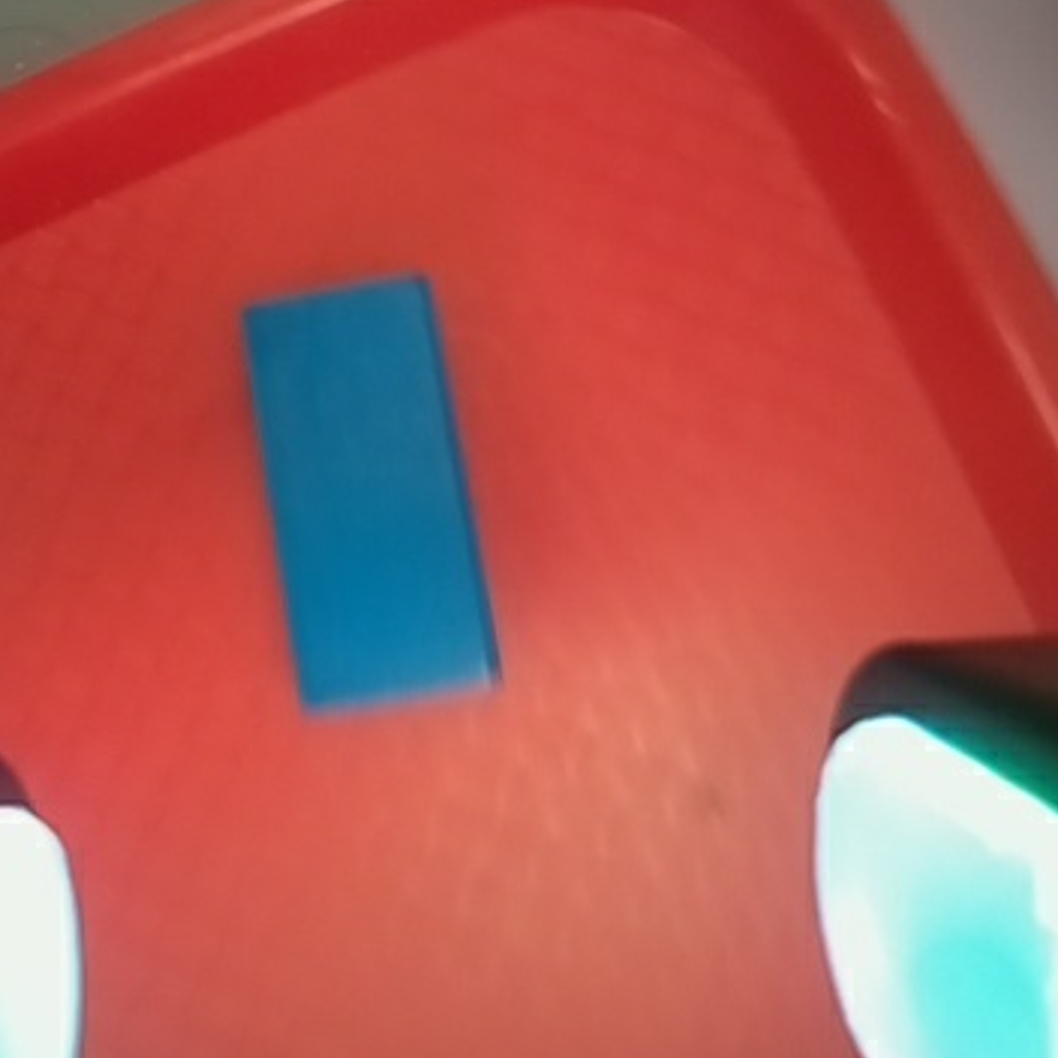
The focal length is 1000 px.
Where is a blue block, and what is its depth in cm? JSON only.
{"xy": [389, 614], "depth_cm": 14.8}
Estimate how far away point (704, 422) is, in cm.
16.3
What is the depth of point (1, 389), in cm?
16.2
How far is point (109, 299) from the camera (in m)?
0.164
